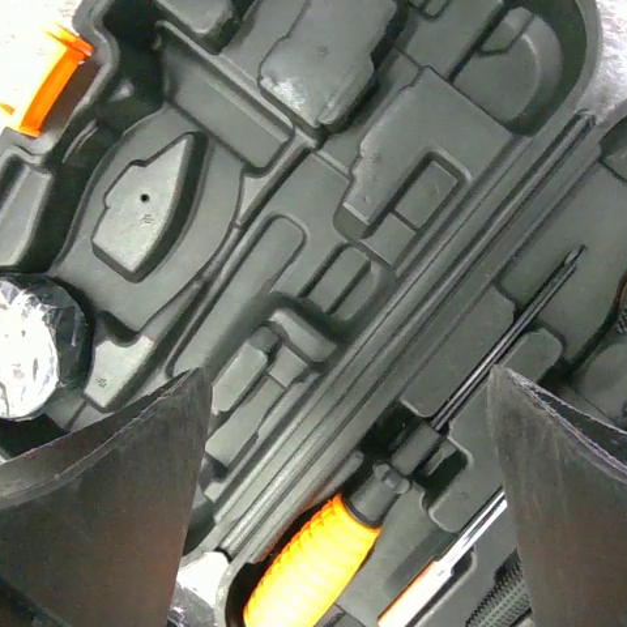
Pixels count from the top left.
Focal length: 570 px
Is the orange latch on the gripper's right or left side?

left

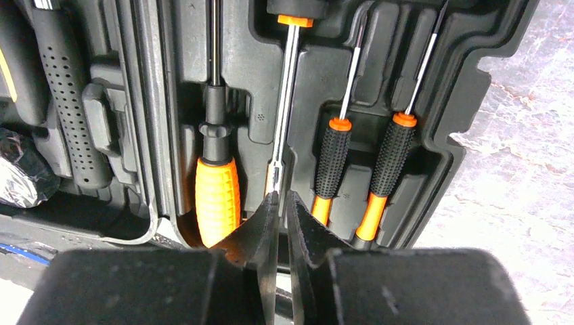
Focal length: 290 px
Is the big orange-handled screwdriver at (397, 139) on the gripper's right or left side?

right

